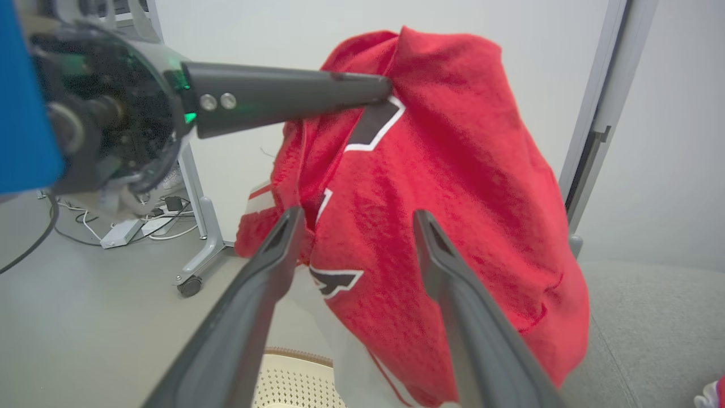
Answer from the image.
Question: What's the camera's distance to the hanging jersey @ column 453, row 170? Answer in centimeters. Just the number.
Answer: 11.4

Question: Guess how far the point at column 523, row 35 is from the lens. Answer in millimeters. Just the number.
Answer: 501

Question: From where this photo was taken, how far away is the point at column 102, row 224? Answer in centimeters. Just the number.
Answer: 118.6

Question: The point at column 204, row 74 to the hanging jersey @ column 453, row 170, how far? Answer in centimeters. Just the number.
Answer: 9.4

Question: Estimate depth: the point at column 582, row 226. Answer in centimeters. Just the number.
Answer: 63.6

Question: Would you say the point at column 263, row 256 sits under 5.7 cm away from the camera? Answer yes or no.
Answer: no

